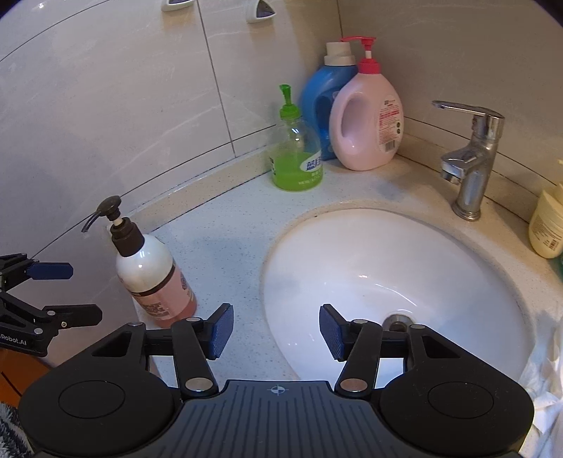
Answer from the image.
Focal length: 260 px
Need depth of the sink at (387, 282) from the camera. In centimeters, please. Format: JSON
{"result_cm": 42.6}
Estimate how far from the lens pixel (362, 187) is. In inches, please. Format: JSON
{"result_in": 15.9}
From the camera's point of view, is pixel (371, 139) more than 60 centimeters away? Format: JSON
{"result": false}
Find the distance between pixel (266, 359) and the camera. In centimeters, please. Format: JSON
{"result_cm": 23.1}
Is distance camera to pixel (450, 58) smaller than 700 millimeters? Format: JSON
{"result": true}
